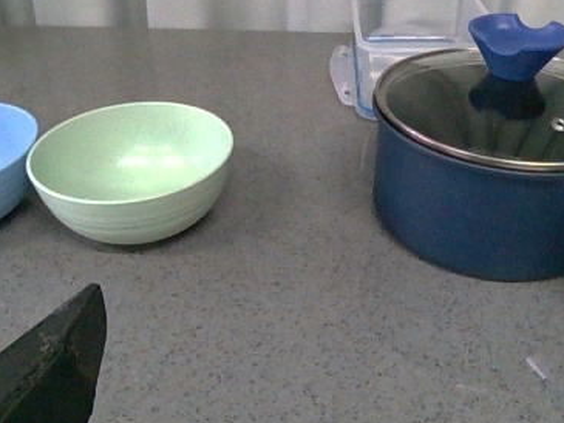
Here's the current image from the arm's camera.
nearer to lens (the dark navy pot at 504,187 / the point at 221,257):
the dark navy pot at 504,187
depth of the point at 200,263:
39.8 centimeters
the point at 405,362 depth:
33.0 centimeters
